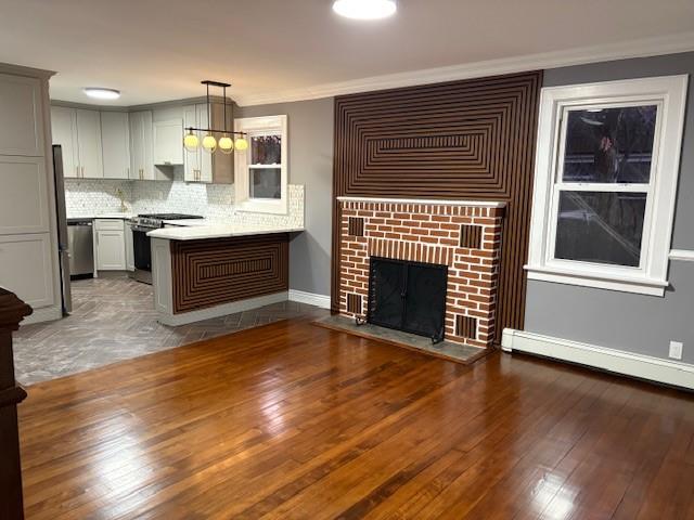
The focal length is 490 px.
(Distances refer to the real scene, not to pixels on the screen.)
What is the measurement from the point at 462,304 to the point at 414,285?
0.53 m

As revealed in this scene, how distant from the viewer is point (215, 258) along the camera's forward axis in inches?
205

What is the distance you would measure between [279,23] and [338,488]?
9.10 ft

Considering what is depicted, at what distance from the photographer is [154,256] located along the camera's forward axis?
16.2 feet

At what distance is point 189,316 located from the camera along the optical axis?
16.5 ft

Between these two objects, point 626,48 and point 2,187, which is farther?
point 2,187

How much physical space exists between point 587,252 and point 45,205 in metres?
5.02

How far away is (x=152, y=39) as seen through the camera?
3.62 m

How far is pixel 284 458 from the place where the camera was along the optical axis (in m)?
2.57

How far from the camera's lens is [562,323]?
4078 mm

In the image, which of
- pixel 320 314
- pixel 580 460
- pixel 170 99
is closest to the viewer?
pixel 580 460

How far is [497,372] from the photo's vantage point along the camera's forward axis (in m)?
3.88

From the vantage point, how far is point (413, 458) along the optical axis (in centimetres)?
261

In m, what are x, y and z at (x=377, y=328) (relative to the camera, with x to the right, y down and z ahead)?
(0.31, 0.69, 4.95)

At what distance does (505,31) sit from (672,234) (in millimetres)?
1861

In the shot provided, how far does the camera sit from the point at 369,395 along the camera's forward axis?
339 centimetres

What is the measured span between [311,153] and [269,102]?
921 mm

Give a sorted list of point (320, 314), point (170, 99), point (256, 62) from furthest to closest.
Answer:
point (170, 99) → point (320, 314) → point (256, 62)

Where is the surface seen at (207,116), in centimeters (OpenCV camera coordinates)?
(-177, -183, 628)

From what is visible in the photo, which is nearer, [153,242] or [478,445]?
[478,445]

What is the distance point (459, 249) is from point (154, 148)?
491 cm

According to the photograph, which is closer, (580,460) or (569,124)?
(580,460)

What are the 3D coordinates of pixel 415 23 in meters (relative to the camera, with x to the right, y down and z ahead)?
(0.44, -1.51, 3.16)
